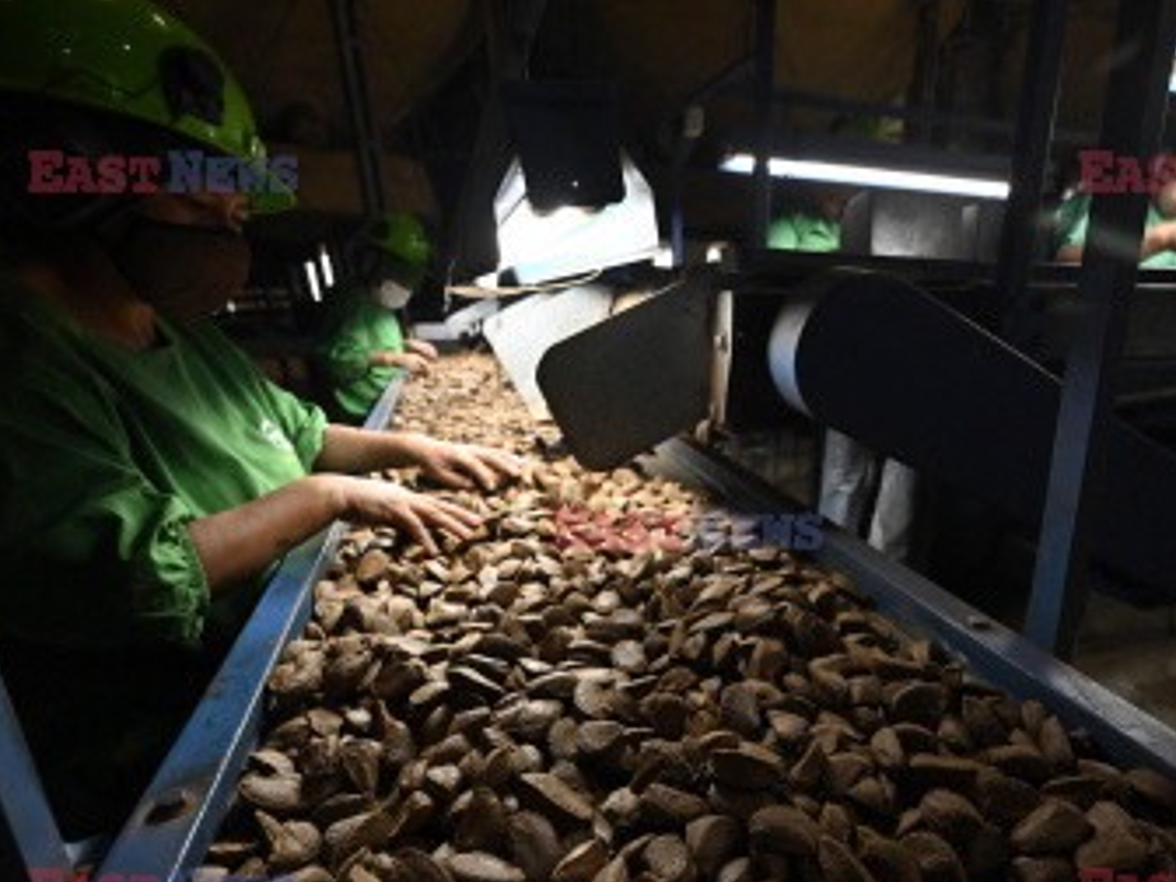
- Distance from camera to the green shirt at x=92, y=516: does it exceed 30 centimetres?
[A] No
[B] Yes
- B
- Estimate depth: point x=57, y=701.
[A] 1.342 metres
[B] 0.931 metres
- B
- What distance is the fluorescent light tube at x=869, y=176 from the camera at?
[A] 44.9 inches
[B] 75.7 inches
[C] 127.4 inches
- C
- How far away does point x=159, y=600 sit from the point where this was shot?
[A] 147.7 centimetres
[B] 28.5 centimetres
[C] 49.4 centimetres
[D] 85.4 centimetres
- D
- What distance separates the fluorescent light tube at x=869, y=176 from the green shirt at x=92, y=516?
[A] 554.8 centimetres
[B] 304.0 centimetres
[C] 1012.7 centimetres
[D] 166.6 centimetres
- B
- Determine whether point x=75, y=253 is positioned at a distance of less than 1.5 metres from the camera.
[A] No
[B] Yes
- B
